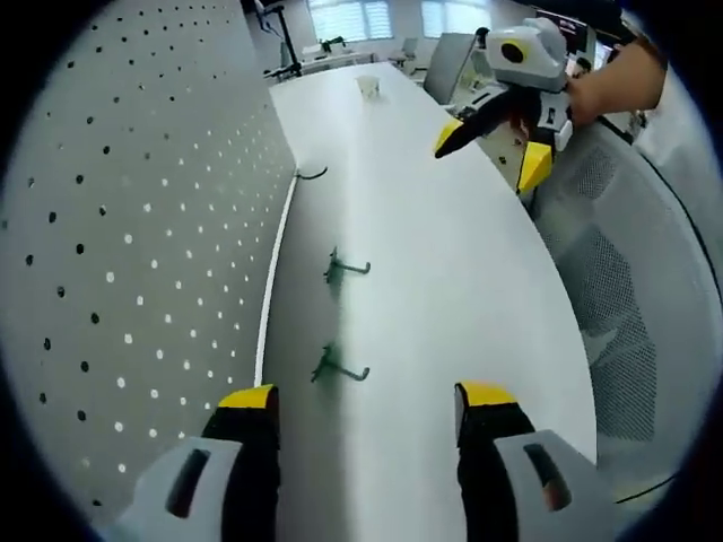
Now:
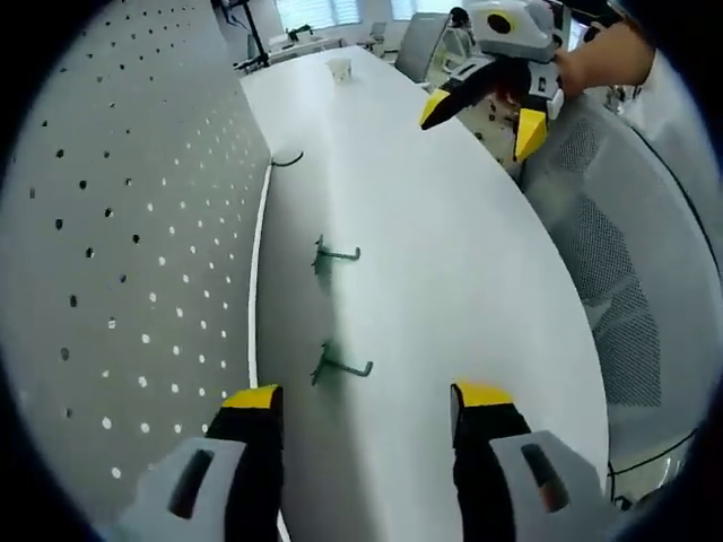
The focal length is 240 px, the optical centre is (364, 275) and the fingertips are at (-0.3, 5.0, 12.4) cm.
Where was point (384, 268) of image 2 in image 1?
[392, 280]
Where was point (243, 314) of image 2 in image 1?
[254, 328]
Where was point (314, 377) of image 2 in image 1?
[314, 375]
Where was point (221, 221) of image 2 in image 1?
[246, 227]
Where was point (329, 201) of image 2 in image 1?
[346, 215]
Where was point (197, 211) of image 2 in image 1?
[221, 216]
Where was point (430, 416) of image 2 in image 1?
[428, 420]
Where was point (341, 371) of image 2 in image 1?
[339, 374]
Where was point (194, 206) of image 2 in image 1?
[220, 210]
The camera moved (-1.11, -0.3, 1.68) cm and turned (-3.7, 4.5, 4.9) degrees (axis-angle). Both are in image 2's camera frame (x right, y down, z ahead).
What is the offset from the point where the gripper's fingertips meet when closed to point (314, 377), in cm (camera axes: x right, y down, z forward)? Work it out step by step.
Match in image 1: (314, 375)
Lens distortion: too large to triangulate
Depth by eye ≈ 19.1 cm
Right of the camera ≈ -4.3 cm
Down from the camera ≈ 8.8 cm
From the fingertips = (right, down, depth) - fingertips = (-4.3, 8.8, 19.1) - (-0.3, 5.0, 12.4) = (-4.0, 3.8, 6.7) cm
If I closed now, would that point be between the fingertips? no
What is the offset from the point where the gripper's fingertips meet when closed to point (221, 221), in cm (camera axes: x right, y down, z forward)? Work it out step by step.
Match in image 1: (246, 227)
Lens distortion: too large to triangulate
Depth by eye ≈ 19.6 cm
Right of the camera ≈ -13.7 cm
Down from the camera ≈ -5.1 cm
From the fingertips = (right, down, depth) - fingertips = (-13.7, -5.1, 19.6) - (-0.3, 5.0, 12.4) = (-13.4, -10.1, 7.2) cm
If I closed now, would that point be between the fingertips? no
